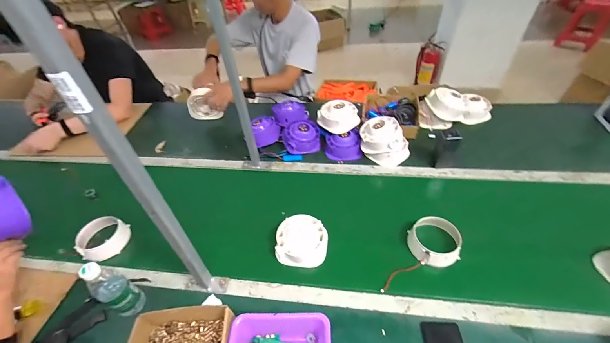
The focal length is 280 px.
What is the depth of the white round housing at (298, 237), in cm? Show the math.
Edges: (301, 214), (301, 267)
True span ≈ 14.7 cm
Span in pixels = 267 - 214 = 53 px
Depth = focal length · true span / span in pixels = 280 · 14.7 / 53 = 77.7 cm
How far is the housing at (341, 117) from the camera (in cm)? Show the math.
Edges: (316, 118), (360, 118)
True span ≈ 16.4 cm
Span in pixels = 360 - 316 = 44 px
Depth = focal length · true span / span in pixels = 280 · 16.4 / 44 = 104.4 cm
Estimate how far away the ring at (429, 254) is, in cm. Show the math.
Edges: (406, 241), (462, 241)
True span ≈ 14.7 cm
Span in pixels = 462 - 406 = 56 px
Depth = focal length · true span / span in pixels = 280 · 14.7 / 56 = 73.5 cm
